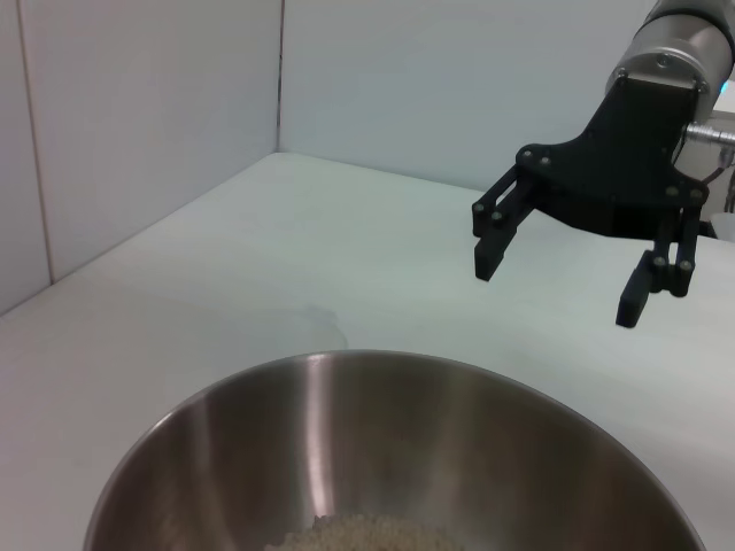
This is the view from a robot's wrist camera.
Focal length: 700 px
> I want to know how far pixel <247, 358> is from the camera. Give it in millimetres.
About 484 millimetres.
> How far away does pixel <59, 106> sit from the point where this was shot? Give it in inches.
About 19.6 inches.
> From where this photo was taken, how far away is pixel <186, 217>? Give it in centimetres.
About 67.6 centimetres.
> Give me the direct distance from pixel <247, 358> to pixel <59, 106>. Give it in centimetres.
About 22.2 centimetres.
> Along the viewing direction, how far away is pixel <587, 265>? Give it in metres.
About 0.664 metres.
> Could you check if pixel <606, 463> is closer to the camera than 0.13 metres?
Nope.
